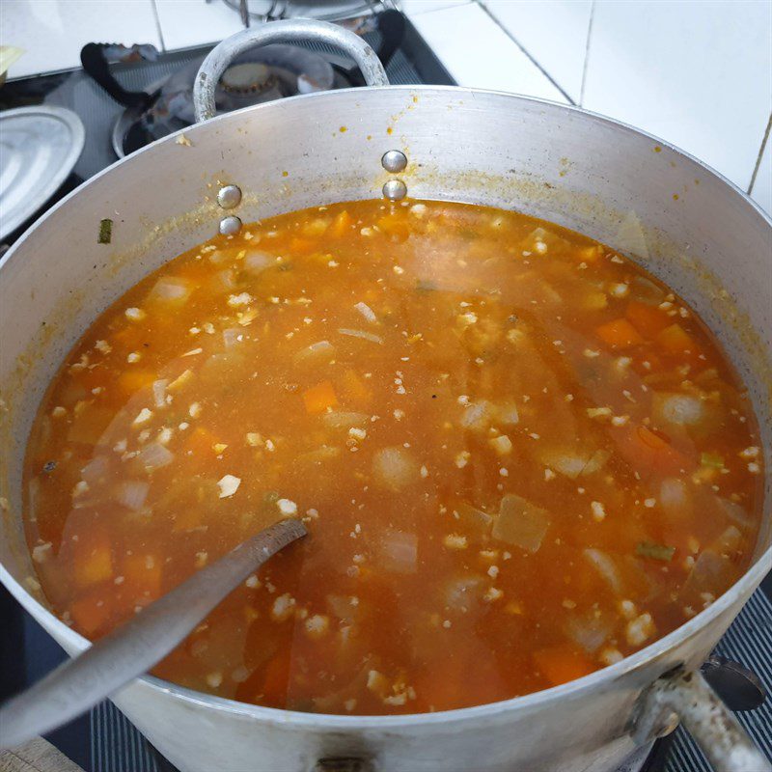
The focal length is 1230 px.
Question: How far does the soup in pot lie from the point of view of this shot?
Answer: About 595 mm

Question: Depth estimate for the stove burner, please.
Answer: About 758 mm

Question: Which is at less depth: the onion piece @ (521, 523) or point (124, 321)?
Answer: The onion piece @ (521, 523)

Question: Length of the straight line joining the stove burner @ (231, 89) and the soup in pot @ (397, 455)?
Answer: About 289 mm

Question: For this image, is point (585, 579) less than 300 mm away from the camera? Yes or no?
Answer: No

